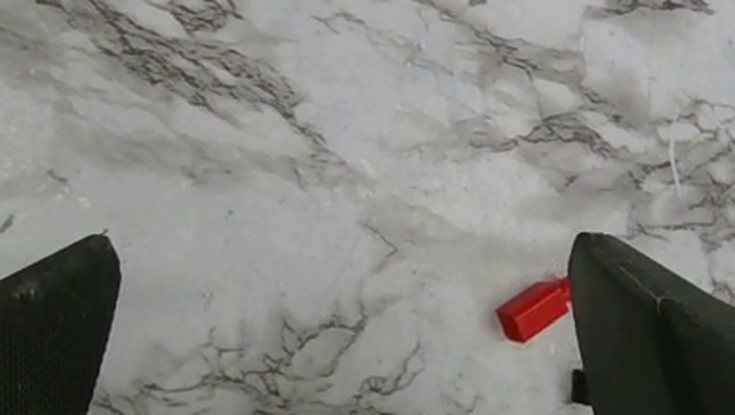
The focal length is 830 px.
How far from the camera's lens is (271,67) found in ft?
0.915

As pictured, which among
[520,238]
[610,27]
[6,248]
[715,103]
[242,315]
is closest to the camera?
[6,248]

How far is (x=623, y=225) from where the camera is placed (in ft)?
1.119

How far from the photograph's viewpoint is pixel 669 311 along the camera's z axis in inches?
4.04

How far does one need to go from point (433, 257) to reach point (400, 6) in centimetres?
9.3

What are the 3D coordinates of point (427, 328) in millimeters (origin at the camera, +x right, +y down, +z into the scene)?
(22, 43, 302)

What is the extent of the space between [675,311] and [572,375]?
236 mm

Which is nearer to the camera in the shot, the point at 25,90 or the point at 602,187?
the point at 25,90

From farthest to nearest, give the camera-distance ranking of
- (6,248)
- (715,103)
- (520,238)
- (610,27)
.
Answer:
1. (715,103)
2. (610,27)
3. (520,238)
4. (6,248)

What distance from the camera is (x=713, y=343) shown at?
0.092 meters

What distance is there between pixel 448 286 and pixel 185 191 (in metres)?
0.102

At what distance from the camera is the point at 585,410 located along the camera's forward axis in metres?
0.331

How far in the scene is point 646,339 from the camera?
0.358ft

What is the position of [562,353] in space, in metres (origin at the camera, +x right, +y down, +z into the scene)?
(0.077, 0.057, 0.327)

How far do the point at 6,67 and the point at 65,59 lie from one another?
0.055 feet

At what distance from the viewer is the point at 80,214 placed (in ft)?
0.831

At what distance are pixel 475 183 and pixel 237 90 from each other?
0.318ft

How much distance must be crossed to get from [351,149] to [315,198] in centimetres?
2.2

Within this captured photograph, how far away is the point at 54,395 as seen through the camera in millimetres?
122

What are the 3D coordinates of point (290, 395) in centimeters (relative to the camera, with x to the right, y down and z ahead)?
(-2.6, 6.2, 28.0)

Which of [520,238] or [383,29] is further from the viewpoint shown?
[520,238]

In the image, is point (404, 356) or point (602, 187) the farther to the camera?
point (602, 187)

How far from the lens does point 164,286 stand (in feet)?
0.864
